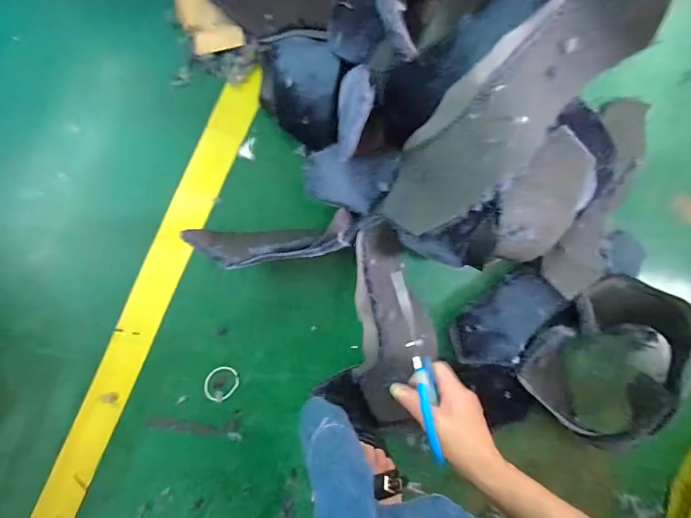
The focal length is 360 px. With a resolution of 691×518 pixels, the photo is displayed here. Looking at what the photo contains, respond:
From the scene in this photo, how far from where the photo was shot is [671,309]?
524 millimetres

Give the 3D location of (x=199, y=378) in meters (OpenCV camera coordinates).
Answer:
(-0.195, 0.159, 0.461)

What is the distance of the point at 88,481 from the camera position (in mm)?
432

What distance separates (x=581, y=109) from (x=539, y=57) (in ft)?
0.490

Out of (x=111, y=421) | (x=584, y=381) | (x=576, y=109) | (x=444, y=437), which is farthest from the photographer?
(x=584, y=381)

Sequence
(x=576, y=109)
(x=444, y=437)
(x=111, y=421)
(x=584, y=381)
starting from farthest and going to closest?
(x=584, y=381) > (x=576, y=109) > (x=111, y=421) > (x=444, y=437)

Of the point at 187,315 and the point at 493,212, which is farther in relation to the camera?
the point at 187,315

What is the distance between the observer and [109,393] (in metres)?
0.436

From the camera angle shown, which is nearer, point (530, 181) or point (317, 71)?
point (530, 181)

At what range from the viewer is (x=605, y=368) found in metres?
0.585

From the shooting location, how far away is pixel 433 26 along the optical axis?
39.4 cm

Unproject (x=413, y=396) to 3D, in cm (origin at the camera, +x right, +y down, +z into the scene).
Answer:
(6.8, 14.2, 38.2)

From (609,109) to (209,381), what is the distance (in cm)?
69.8

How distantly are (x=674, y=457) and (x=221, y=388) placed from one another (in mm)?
716

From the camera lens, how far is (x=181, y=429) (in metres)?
0.459

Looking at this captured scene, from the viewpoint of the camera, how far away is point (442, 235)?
1.391ft

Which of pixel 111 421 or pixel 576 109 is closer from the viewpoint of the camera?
pixel 111 421

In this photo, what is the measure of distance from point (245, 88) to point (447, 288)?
0.387m

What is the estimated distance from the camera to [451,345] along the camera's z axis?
530mm

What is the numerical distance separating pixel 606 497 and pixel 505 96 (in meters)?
0.623

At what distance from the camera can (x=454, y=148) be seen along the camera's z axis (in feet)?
1.298

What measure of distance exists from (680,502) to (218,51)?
937mm

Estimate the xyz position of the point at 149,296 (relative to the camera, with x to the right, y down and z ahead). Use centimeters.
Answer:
(-25.5, 4.8, 44.6)
